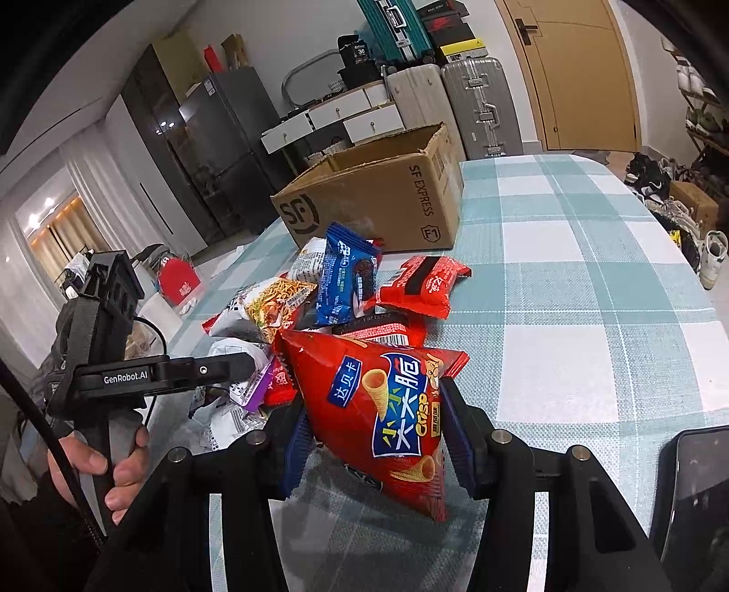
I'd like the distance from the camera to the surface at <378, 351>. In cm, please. Seen from the camera, the surface at <378, 351> lies at a depth of 10.0 centimetres.
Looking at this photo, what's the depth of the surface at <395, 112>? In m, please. The distance from the camera to the surface at <395, 112> is 1.330 metres.
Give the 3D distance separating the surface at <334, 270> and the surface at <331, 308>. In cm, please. The direct distance between the surface at <334, 270> and the surface at <331, 308> works out to 2.7 centimetres.
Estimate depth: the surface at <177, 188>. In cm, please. Along the camera's viewing axis, the surface at <177, 188> is 215.5 centimetres out.
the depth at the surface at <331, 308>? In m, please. Measured from the camera, the surface at <331, 308> is 0.194 metres away.
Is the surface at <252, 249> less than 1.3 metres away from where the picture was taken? yes
